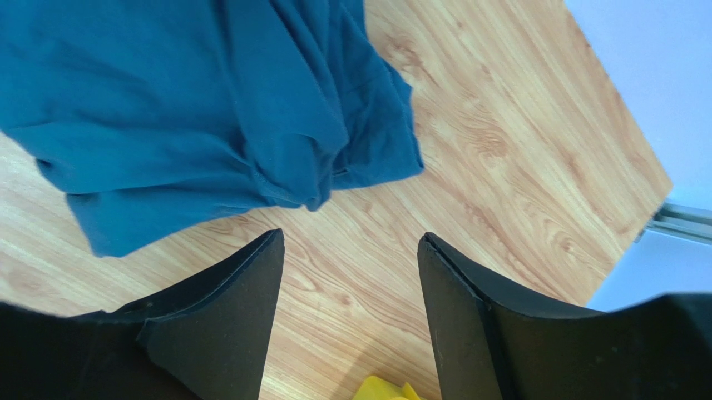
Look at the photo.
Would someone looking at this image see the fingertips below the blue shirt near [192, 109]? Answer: Yes
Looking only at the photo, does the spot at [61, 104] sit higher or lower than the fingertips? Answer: Higher
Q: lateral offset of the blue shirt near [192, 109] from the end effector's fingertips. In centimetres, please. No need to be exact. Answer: Left 9 cm
